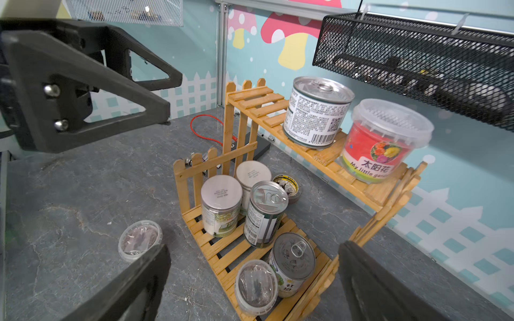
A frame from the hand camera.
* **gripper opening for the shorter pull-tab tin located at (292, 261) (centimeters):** 8
